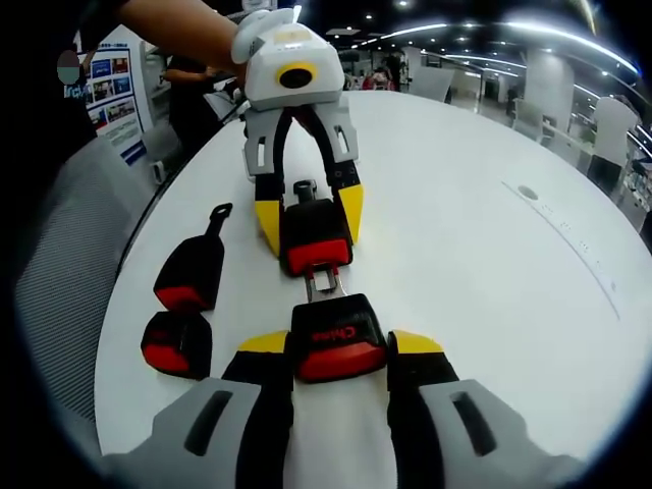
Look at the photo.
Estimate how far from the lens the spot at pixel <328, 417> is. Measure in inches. 3.6
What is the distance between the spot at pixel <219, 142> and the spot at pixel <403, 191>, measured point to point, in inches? 23.9
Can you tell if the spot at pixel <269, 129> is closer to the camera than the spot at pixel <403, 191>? yes
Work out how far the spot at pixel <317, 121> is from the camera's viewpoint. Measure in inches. 6.7
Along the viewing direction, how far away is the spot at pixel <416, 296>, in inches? 5.8
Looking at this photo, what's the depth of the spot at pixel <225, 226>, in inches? 8.9
